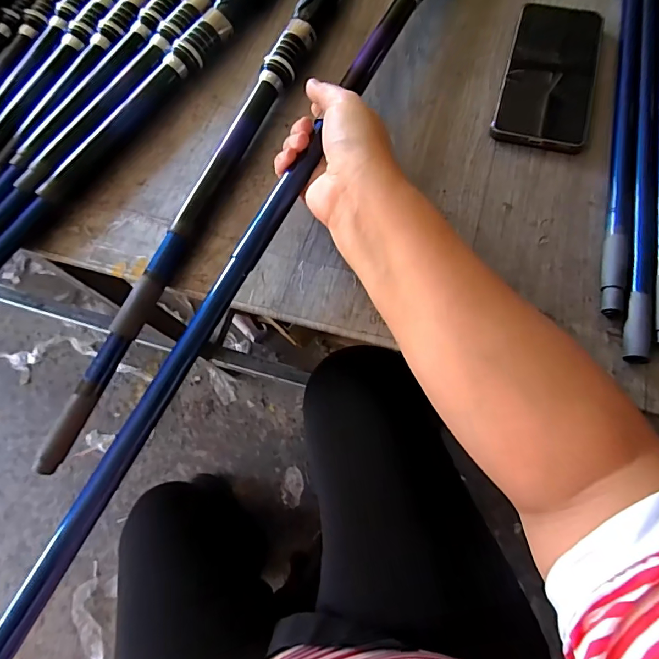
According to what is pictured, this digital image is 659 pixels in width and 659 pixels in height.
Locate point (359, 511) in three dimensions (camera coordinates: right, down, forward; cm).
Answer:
(3.3, 17.8, 44.2)

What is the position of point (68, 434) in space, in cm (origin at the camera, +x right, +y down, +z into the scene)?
(-16.1, 6.3, 29.6)

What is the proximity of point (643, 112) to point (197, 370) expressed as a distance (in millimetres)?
1102

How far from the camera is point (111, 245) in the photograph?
35.2 centimetres

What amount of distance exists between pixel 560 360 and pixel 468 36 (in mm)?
338

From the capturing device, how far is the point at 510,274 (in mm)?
290

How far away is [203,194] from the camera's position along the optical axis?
1.111 feet

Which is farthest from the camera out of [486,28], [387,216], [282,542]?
[282,542]

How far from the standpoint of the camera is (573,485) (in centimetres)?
20.6

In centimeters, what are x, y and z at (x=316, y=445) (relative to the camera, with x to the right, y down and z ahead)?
(-1.1, 11.9, 46.8)

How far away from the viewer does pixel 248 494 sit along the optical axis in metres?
1.062

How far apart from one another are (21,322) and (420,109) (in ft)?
4.499

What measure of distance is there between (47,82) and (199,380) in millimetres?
859

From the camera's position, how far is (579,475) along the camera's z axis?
0.204 metres

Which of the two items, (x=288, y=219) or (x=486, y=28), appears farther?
(x=486, y=28)

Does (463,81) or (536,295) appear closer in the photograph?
(536,295)

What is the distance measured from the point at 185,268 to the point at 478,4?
15.00 inches

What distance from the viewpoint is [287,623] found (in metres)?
0.460

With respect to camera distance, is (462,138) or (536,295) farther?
(462,138)

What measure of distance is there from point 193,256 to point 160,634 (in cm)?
45.0

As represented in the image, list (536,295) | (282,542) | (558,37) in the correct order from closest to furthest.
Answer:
(536,295) → (558,37) → (282,542)

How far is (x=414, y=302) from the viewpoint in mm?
233

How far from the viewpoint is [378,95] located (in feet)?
1.182
